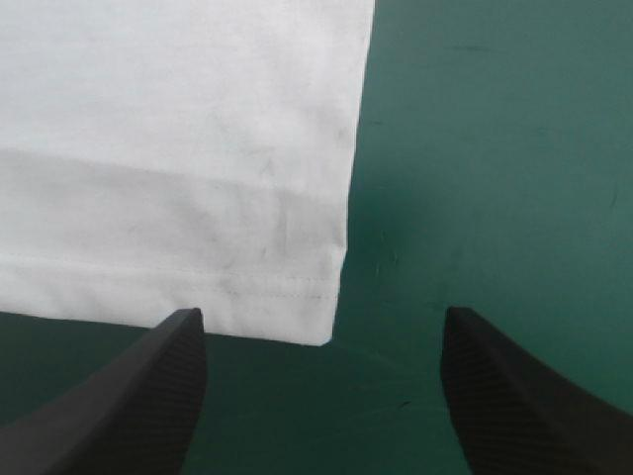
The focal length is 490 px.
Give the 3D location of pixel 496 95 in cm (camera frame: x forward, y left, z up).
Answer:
(16.3, -6.0, 4.0)

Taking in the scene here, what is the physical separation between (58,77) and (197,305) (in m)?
0.086

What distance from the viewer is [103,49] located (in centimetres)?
15.2

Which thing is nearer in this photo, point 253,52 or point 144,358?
point 144,358

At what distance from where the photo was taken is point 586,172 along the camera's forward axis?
6.73 inches

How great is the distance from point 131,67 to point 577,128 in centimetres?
14.8

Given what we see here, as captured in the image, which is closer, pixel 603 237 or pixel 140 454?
pixel 140 454

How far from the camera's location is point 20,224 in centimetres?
16.3

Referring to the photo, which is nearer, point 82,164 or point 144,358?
point 144,358

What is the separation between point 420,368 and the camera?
0.604 ft

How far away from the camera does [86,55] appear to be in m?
0.152

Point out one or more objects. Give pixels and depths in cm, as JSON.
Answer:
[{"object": "T-shirt", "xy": [178, 148], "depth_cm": 16.0}, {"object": "cover", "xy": [198, 178], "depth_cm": 16.3}]

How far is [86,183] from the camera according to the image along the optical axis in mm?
160

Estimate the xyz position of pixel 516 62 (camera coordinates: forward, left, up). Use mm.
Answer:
(162, -66, 50)

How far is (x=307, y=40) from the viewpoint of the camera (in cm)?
15.5

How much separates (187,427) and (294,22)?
11.8 cm

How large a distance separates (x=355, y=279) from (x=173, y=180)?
72mm

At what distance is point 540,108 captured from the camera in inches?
6.50
